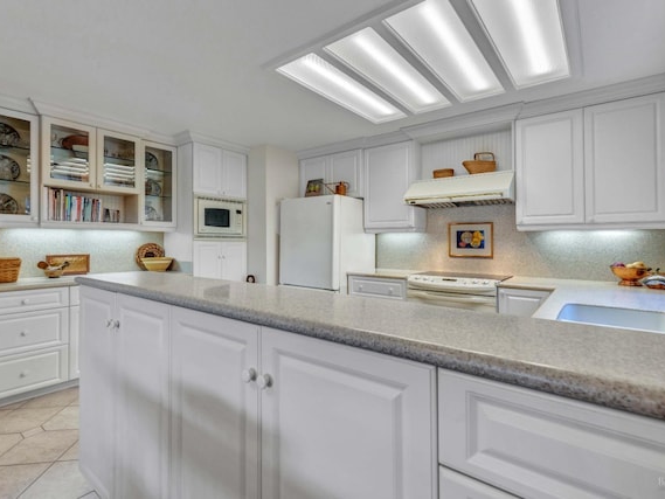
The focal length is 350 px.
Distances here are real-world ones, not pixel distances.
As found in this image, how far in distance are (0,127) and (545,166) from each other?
4.52 meters

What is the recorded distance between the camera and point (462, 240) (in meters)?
3.69

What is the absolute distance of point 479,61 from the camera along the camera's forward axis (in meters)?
2.33

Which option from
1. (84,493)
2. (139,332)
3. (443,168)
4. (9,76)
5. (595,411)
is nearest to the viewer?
(595,411)

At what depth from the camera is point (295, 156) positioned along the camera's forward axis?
462cm

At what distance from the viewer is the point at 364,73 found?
2.45 metres

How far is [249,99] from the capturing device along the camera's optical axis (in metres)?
2.92

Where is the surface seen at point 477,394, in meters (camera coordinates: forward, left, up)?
(0.60, -0.24, -0.24)

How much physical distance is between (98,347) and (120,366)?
0.24 metres

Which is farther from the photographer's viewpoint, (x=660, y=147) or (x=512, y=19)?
(x=660, y=147)

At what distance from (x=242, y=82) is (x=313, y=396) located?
2.47 metres

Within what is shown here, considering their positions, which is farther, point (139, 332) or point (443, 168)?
point (443, 168)

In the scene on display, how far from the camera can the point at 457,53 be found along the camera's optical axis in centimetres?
221

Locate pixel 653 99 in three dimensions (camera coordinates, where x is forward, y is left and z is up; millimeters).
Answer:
(2601, -2322, 1082)

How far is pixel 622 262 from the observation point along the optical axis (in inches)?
116

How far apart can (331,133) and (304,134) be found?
0.97 feet

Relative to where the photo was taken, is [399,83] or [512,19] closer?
[512,19]

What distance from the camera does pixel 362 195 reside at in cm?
414

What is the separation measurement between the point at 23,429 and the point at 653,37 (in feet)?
15.2

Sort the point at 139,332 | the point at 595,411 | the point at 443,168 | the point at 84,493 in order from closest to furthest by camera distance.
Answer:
the point at 595,411 → the point at 139,332 → the point at 84,493 → the point at 443,168

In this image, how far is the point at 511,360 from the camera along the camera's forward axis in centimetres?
56

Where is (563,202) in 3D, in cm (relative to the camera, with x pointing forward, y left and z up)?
(292, -189, 38)

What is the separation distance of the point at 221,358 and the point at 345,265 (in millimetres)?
2886
